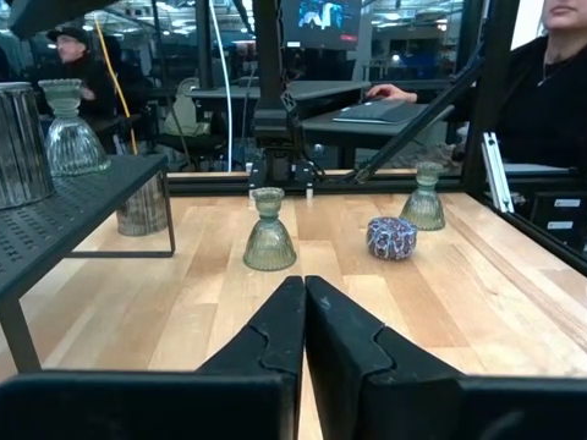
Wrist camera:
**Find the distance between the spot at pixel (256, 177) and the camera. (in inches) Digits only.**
29.7

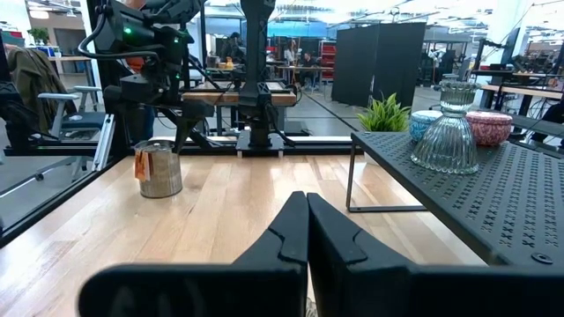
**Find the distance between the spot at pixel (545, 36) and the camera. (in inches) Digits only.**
132.0

